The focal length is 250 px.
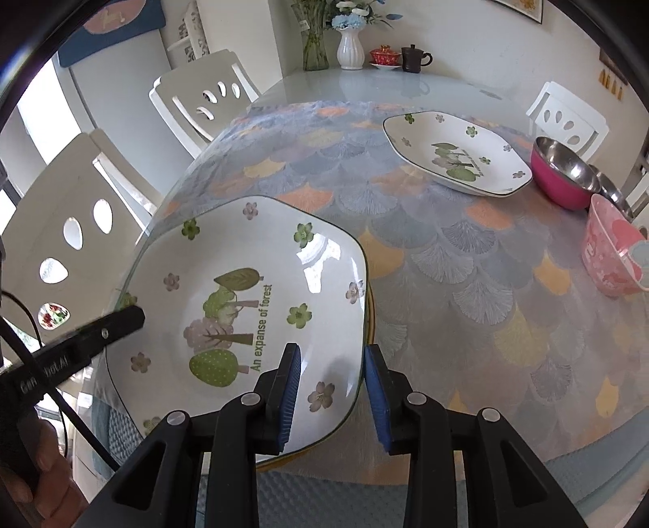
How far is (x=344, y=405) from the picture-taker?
0.378 feet

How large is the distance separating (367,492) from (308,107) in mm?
556

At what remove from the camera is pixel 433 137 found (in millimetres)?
287

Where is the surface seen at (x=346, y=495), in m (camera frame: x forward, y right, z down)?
(0.114, 0.012, 0.127)

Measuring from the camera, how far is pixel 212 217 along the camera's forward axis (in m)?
0.17

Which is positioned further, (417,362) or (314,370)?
(417,362)

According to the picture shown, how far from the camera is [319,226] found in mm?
158

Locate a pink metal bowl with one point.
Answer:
(562, 171)

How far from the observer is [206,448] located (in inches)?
2.41

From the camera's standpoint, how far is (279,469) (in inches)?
4.93

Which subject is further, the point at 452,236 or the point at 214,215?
the point at 452,236

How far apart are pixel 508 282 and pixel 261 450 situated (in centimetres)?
21.6

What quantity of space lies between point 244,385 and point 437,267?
0.17 metres

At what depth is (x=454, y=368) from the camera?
0.483ft

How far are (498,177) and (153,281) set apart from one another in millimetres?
389

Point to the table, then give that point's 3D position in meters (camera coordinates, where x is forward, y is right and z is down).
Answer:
(467, 305), at (0.169, 0.107, 0.013)

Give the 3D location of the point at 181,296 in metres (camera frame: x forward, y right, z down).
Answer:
(0.170, -0.112, 0.006)

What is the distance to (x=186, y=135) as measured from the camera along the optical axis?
38.3cm

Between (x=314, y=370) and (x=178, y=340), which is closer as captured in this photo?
(x=314, y=370)
